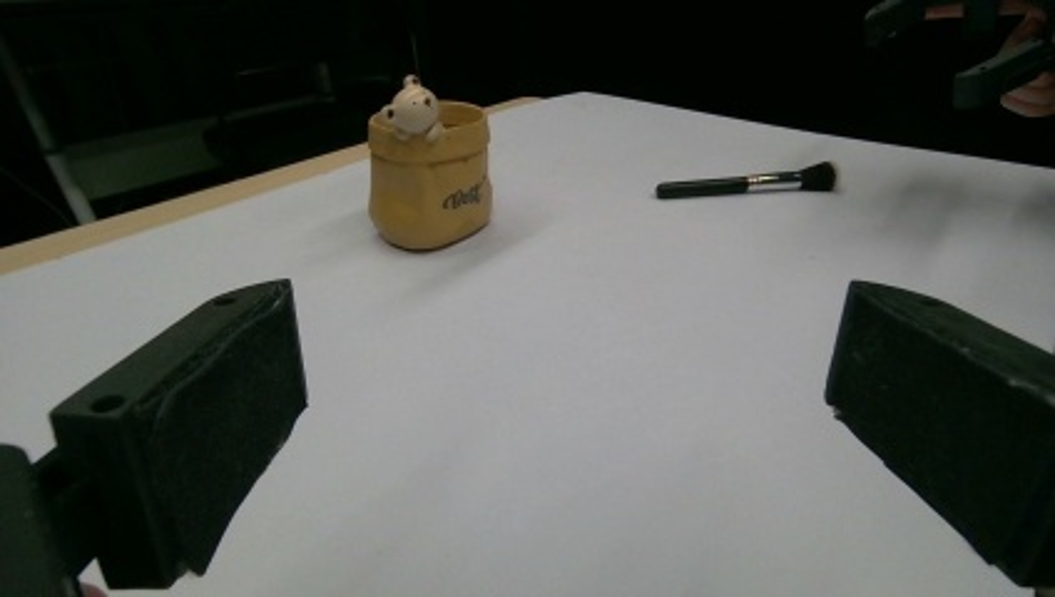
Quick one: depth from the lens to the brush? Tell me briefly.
Roughly 426 mm.
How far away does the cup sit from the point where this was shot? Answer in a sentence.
Its depth is about 327 mm.
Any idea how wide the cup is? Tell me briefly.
Roughly 72 mm.
